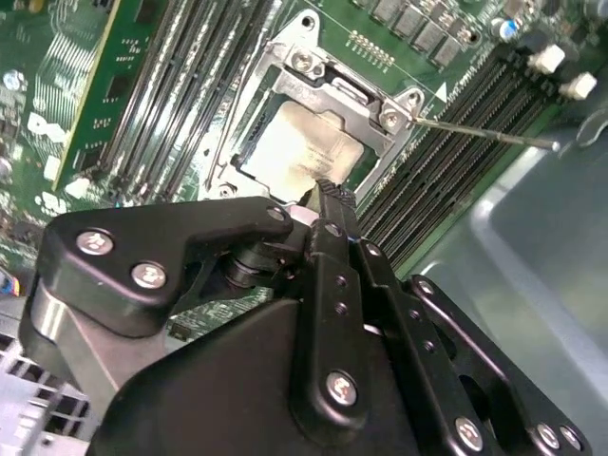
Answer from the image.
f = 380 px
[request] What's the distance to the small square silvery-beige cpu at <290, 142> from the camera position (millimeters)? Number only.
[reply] 168
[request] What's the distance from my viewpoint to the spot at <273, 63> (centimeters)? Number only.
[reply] 15.5
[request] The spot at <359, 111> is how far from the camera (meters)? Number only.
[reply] 0.163
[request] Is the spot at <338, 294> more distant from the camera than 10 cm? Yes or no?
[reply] No
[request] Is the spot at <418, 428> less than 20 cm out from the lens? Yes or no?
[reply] Yes
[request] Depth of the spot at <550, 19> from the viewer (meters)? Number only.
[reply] 0.153
